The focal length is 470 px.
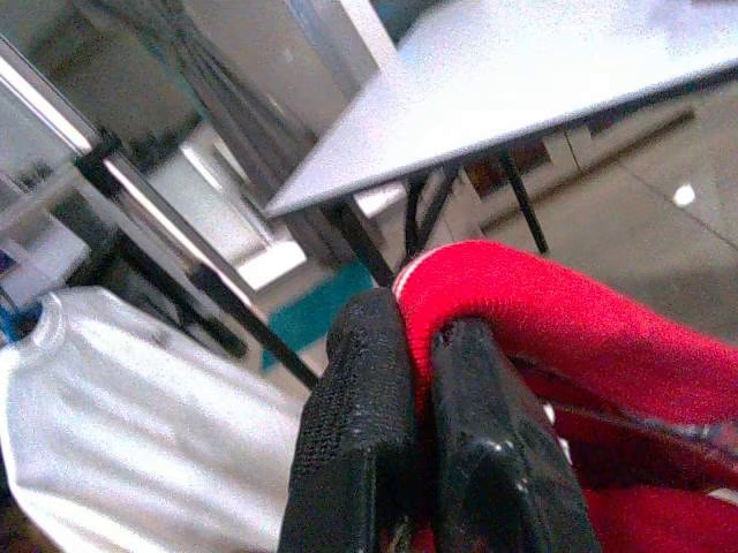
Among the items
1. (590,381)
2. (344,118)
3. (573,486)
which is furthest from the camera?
(344,118)

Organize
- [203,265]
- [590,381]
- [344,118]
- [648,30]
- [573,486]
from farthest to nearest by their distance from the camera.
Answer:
[344,118], [203,265], [648,30], [590,381], [573,486]

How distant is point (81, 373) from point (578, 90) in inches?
21.49

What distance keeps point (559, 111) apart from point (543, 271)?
1.188ft

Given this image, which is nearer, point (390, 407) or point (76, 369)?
point (390, 407)

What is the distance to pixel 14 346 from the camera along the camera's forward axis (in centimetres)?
42.7

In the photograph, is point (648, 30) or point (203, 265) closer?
point (648, 30)

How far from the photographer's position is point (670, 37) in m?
0.378

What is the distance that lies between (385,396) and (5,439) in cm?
44.8

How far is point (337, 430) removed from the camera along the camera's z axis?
0.196 ft

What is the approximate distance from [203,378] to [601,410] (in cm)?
55.9

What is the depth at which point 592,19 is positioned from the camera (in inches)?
19.63

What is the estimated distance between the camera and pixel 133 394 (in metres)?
0.507

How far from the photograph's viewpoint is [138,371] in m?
0.528

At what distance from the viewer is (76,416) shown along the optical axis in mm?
439

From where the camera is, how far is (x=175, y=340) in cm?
61.4

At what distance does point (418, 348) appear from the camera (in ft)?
0.239

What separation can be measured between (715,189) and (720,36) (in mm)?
947

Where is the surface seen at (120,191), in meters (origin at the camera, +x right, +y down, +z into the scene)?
(-0.278, -0.096, 0.513)

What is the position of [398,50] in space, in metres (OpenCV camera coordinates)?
(0.053, -0.459, 0.929)

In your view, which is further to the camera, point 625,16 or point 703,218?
point 703,218

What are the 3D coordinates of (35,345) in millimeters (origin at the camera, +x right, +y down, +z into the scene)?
(-323, 64, 444)
